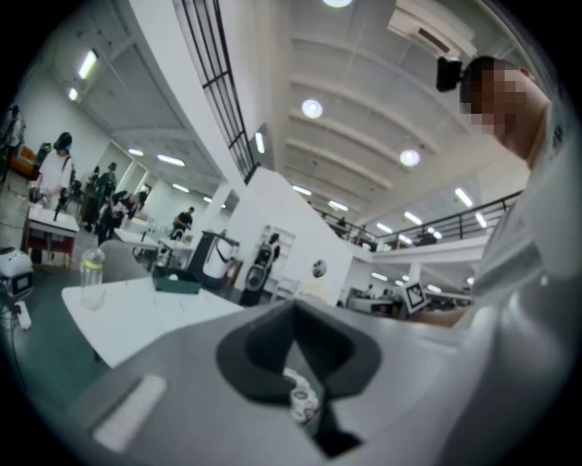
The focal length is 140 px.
- Between the box at 176,282 and the surface at 242,300, which is at greater depth?
= surface at 242,300
- Find the distance between the surface at 285,272 and the camera. (Unit: feet) No need to be exact. Number only.
= 12
- what's the gap in depth from the surface at 394,256 to the surface at 373,167
(Unit: feet) No need to be exact. Number only.
= 3
- Taking depth into account, what's the distance between the box at 176,282 and the surface at 210,177 (feet)? No need to be exact. Number only.
= 14
- what is distance between the surface at 242,300 and the surface at 378,275
(Unit: feet) No need to be exact. Number only.
= 26
- When you look at this photo, can you tell me which of the two, the surface at 210,177 or the surface at 378,275, is positioned farther away from the camera that took it?
= surface at 378,275
- Has the surface at 391,162 got more than 10 feet of space between it and the camera? Yes or no?
= Yes.
